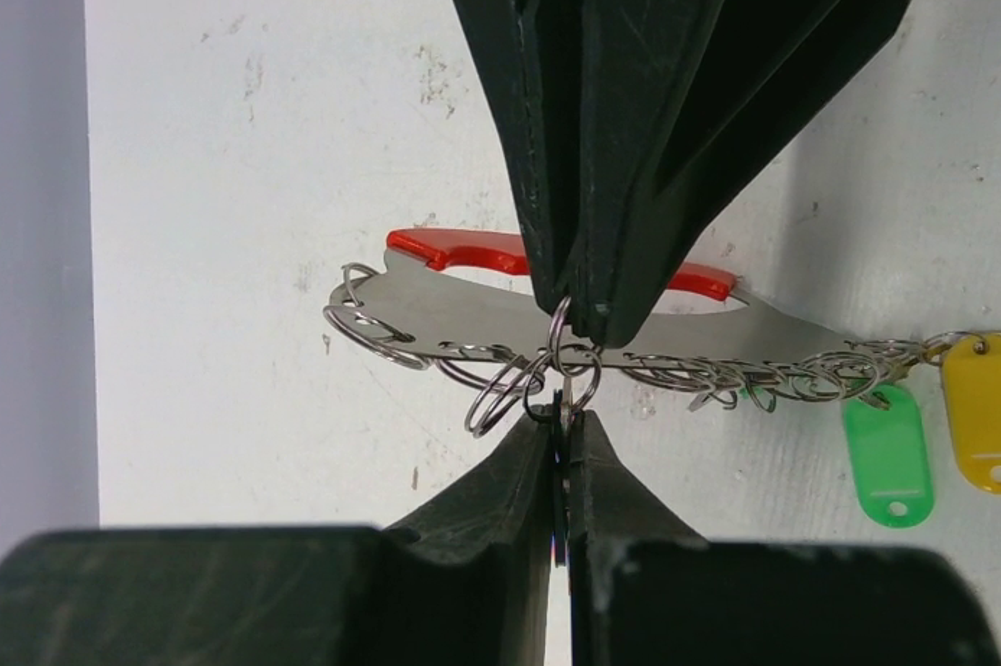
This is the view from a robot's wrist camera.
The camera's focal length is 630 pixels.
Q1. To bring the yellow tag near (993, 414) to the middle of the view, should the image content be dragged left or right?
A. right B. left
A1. B. left

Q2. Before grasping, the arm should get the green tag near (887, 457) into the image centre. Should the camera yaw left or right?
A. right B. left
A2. A. right

